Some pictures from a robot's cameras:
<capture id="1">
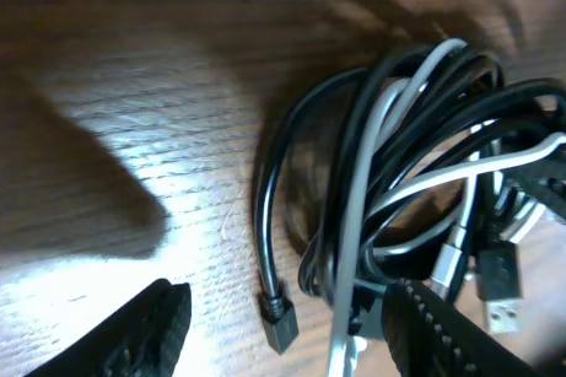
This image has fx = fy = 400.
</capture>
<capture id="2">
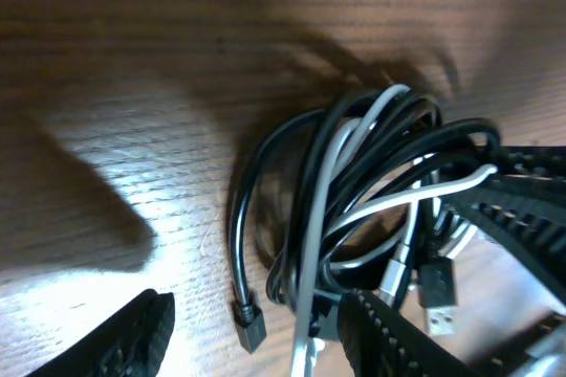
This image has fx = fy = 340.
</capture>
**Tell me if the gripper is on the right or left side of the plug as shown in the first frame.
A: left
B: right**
A

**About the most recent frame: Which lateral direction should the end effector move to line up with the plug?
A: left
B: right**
B

